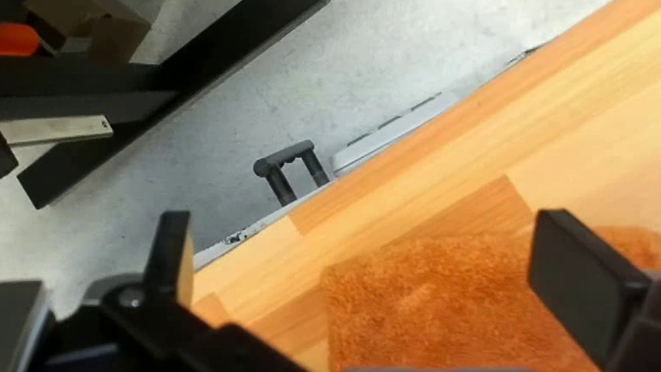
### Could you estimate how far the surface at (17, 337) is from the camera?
The surface at (17, 337) sits about 9.5 cm away.

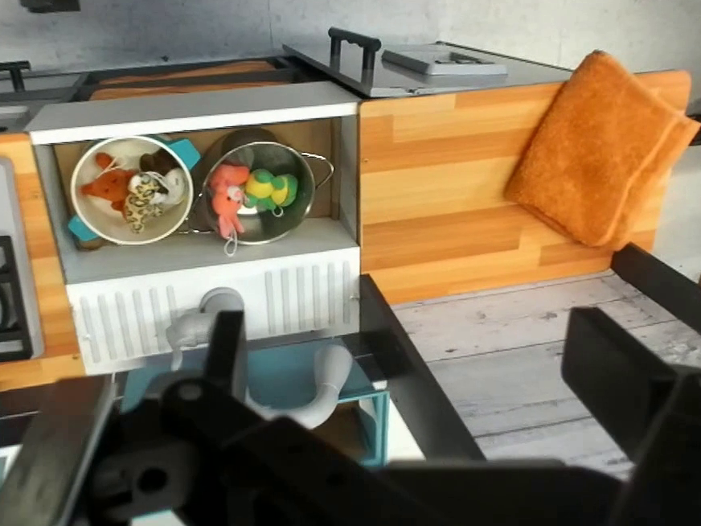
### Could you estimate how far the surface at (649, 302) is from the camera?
The surface at (649, 302) sits about 74.8 cm away.

